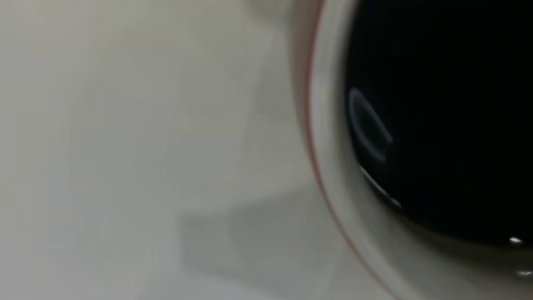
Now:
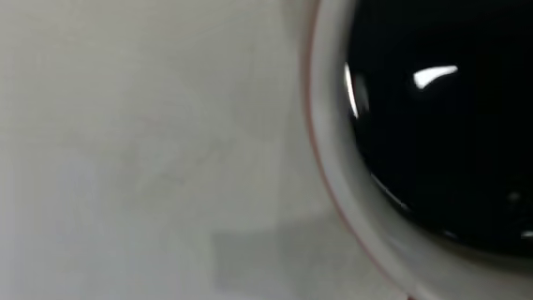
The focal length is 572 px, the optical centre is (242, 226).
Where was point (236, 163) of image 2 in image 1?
out of view
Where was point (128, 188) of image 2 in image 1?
out of view
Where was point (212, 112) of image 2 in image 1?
out of view
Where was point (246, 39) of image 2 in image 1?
out of view
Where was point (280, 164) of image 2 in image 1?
out of view
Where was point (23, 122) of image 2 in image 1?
out of view
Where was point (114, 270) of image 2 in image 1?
out of view
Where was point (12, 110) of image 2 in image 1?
out of view
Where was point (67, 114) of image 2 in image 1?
out of view
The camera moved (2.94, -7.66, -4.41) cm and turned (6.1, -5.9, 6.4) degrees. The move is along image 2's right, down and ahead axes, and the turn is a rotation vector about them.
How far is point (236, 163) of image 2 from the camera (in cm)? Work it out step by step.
Match in image 1: out of view, so can't triangulate
Depth ≈ 19.8 cm
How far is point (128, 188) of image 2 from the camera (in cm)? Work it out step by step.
Match in image 1: out of view, so can't triangulate
Depth ≈ 21.2 cm
